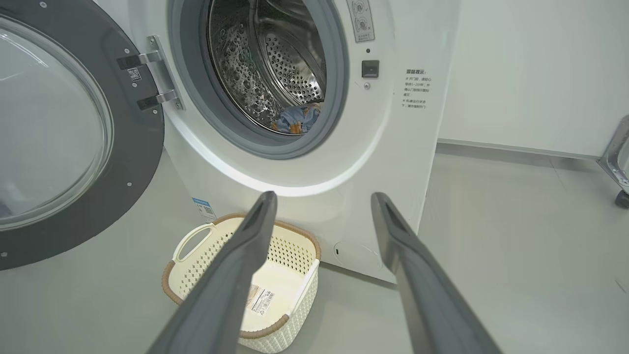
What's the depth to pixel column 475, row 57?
71.3 cm
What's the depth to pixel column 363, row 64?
29.4 cm
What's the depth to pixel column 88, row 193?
38.2 cm
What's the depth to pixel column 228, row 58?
60.2 cm
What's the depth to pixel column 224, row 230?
56.4 cm
